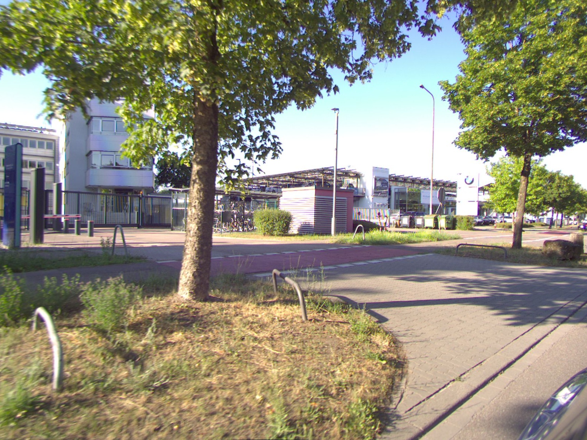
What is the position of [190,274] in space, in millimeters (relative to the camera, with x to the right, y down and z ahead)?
(-2094, 1051, 7243)

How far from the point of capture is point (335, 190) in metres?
22.0

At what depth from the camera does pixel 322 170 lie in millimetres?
60044

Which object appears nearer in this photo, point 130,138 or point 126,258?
point 130,138

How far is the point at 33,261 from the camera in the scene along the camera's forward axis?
25.0 feet

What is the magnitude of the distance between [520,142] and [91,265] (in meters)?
16.0

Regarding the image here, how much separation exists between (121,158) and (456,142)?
1556cm

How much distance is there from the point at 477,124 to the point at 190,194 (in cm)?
1346

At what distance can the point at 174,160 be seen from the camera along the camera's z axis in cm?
5261

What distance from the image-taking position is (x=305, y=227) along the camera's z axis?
2356cm

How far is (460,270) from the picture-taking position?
964 centimetres

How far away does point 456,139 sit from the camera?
17590mm

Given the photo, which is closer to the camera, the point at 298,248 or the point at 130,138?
the point at 130,138

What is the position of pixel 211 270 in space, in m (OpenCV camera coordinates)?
(-1.66, 0.99, 7.29)

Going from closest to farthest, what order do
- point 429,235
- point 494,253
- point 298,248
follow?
point 298,248 < point 494,253 < point 429,235

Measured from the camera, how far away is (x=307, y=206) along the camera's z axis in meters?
23.4

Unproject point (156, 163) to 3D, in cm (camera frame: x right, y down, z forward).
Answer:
(-234, -93, 607)

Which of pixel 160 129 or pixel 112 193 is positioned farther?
pixel 112 193

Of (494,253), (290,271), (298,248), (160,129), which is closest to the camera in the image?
(160,129)

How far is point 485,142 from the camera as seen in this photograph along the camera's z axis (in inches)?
566

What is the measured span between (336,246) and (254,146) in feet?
27.0

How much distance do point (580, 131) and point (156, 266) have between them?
17808 millimetres

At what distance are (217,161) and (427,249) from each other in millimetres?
11197
